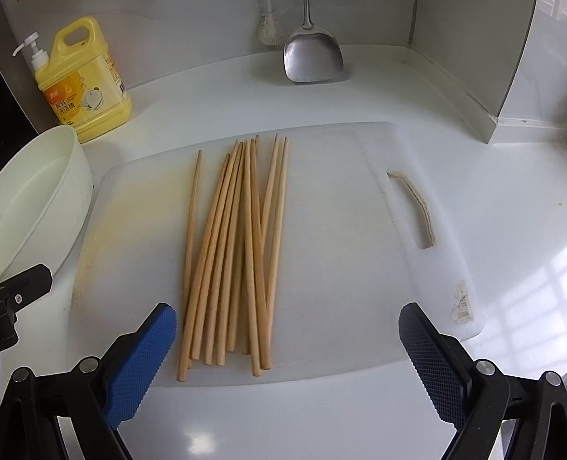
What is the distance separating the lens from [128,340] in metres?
0.080

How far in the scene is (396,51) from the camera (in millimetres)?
441

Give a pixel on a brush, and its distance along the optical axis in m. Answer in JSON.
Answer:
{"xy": [267, 26], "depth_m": 0.378}

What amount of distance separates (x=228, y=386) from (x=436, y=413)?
0.165 meters

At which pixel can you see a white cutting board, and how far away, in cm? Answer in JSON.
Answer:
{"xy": [331, 244], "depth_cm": 23.9}

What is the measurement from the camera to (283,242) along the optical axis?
24.3 centimetres

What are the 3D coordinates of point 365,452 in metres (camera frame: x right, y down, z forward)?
(0.059, 0.162, 0.148)

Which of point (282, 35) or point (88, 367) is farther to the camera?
point (282, 35)

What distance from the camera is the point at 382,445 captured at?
0.150 m

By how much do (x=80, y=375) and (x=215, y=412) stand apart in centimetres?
14.9

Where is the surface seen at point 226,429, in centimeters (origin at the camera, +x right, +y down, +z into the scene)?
(-4.3, 14.9, 16.6)

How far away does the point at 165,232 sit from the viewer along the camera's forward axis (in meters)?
0.261

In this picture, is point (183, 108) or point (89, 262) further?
point (183, 108)

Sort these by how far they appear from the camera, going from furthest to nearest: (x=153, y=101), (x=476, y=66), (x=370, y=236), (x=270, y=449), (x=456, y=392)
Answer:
(x=153, y=101)
(x=476, y=66)
(x=370, y=236)
(x=270, y=449)
(x=456, y=392)

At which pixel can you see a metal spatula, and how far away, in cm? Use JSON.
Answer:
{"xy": [311, 49], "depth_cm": 36.5}

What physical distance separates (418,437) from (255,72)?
0.560 meters

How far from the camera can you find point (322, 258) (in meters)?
0.233

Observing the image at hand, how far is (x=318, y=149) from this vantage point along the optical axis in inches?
11.97

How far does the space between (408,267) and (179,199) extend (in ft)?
0.776

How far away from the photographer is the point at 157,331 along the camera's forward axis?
0.307ft
